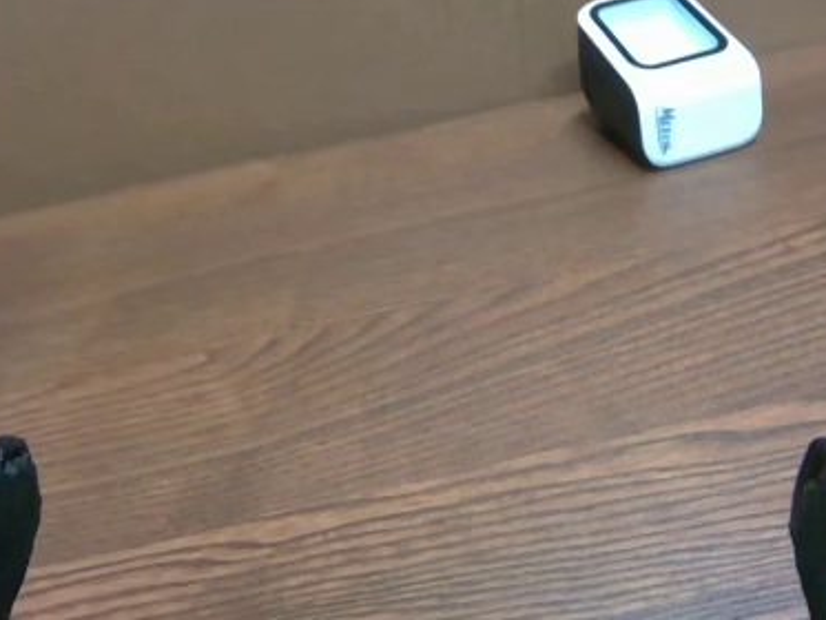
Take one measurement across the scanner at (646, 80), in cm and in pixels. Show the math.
Physical size: about 11.3 cm
Endpoints: (586, 95), (751, 54)
Size in pixels = sqrt((751 - 586)^2 + (95 - 54)^2) = 170 px
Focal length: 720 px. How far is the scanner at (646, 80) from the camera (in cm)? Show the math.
Depth = focal length * physical size / size in pixels = 720 * 11.3 / 170 = 47.9 cm
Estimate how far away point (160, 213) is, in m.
0.570
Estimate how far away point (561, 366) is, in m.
0.346
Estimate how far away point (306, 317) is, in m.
0.417
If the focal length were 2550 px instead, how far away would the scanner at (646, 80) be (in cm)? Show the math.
Depth = focal length * physical size / size in pixels = 2550 * 11.3 / 170 = 169.5 cm
